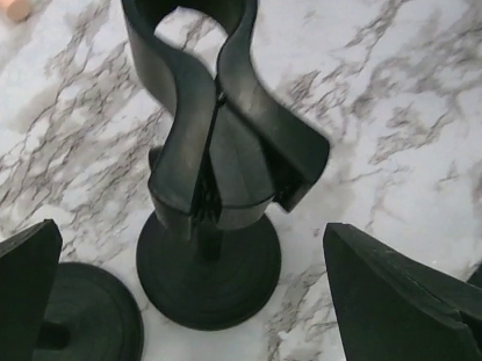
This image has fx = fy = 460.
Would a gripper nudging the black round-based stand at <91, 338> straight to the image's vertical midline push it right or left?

right

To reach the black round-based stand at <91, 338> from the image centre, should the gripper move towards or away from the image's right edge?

away from

